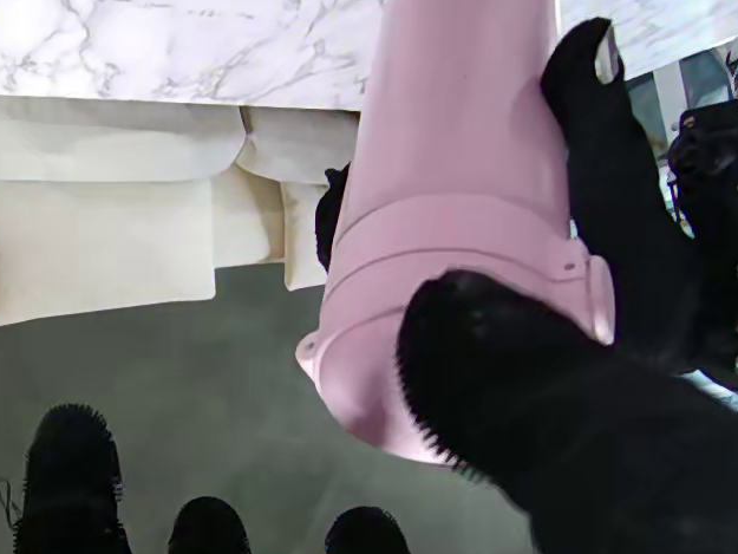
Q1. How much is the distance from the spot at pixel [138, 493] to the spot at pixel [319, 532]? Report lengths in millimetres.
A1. Approximately 305 mm.

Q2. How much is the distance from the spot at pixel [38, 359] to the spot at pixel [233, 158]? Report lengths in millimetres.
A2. Approximately 357 mm.

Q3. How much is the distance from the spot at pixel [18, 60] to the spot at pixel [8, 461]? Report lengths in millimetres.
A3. Approximately 359 mm.

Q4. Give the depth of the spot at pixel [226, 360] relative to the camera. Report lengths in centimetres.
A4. The depth is 79.7 cm.

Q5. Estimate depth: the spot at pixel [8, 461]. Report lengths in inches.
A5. Around 21.2 in.

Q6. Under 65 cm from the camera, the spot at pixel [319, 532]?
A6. No.

